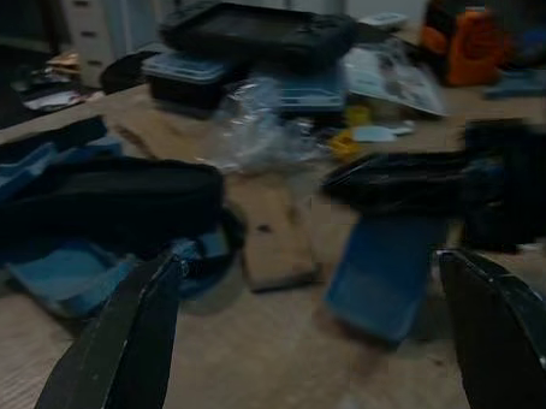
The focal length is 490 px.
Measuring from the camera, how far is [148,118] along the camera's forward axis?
49.9cm

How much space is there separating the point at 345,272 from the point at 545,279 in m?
0.132

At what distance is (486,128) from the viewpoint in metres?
0.239

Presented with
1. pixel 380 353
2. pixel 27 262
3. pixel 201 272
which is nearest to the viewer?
pixel 380 353

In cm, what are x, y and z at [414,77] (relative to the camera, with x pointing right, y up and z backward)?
(16.3, 14.8, -55.6)

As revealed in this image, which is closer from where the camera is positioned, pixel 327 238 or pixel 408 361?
pixel 408 361

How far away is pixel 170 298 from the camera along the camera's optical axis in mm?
98

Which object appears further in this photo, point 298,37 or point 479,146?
point 298,37

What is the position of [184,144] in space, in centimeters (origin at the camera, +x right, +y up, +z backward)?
(-8.2, 5.5, -44.5)

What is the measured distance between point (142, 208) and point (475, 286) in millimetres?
247

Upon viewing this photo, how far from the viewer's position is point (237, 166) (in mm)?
388

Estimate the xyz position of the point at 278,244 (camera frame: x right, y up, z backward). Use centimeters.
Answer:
(0.3, -2.6, -32.0)

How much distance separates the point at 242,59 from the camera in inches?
19.30

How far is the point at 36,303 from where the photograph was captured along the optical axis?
0.972 ft

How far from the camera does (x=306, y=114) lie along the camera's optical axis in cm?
42.0

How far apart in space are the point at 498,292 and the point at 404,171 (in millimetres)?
165

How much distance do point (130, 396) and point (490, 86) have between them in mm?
583

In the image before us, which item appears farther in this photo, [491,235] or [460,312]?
[491,235]

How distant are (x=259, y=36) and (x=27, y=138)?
0.769ft

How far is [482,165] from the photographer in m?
0.227

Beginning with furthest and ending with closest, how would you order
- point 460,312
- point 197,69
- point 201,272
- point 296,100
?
point 197,69 → point 296,100 → point 201,272 → point 460,312

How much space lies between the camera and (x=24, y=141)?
0.383m

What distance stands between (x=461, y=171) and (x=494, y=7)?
77 millimetres
